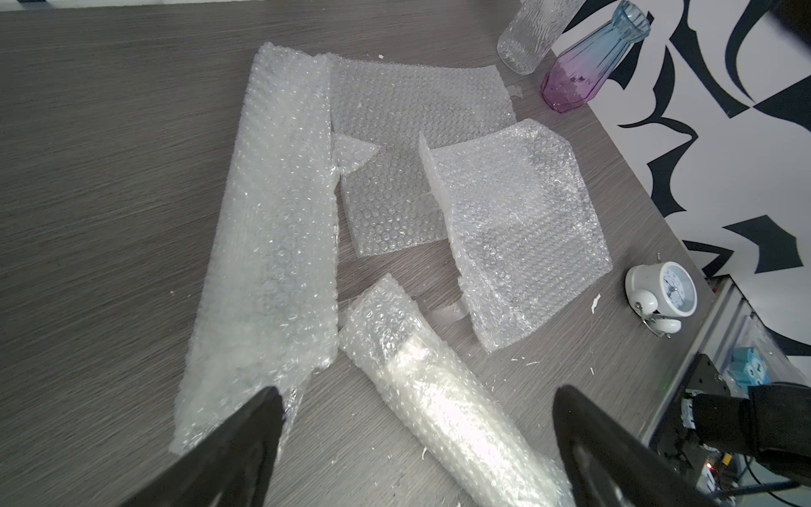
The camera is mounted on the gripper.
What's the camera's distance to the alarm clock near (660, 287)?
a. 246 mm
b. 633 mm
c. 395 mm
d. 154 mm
c
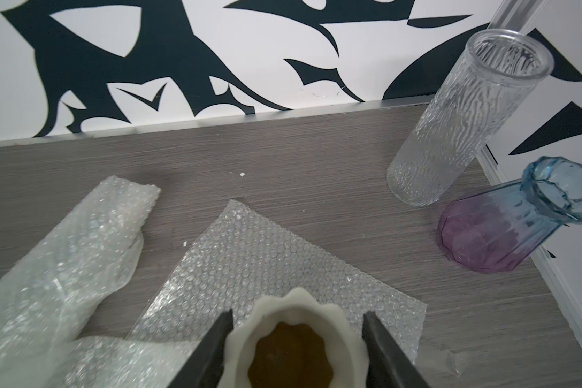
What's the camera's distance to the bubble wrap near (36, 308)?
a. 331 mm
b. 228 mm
b
